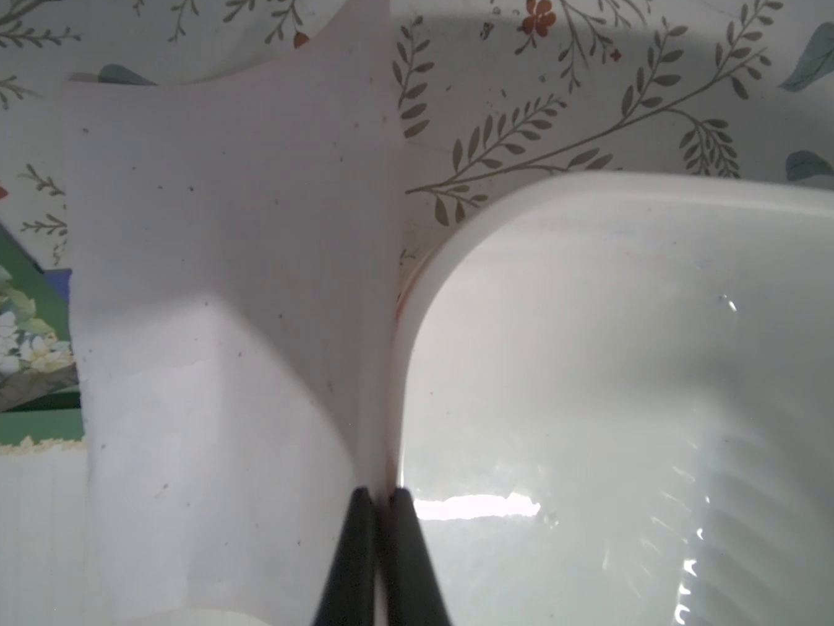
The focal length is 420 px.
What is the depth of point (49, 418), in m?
0.137
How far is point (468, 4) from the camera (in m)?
0.148
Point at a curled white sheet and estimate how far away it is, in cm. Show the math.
Pixel: (232, 182)
Endpoints: (231, 75), (250, 614)
Apparent size = sqrt((250 - 231)**2 + (614 - 75)**2) = 539 px
True size ~ 17.5 cm
Depth = focal length * true size / apparent size = 420 * 17.5 / 539 = 13.6 cm
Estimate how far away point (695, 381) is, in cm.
15.4
